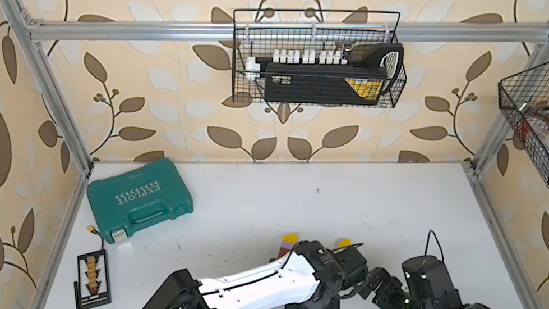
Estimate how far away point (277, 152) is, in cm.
123.7
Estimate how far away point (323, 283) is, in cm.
60.9
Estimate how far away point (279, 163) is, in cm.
126.1
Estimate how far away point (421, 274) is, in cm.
65.1
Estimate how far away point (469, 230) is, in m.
1.081
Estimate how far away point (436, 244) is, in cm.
73.5
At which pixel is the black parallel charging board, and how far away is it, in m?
(96, 280), 0.971 m
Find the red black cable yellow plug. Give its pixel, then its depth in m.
(102, 248), 1.034 m
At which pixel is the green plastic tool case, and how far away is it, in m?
(128, 204), 1.073 m
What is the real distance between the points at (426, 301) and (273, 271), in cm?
26.9
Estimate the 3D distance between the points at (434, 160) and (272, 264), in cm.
87.6
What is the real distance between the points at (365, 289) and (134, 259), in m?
0.578
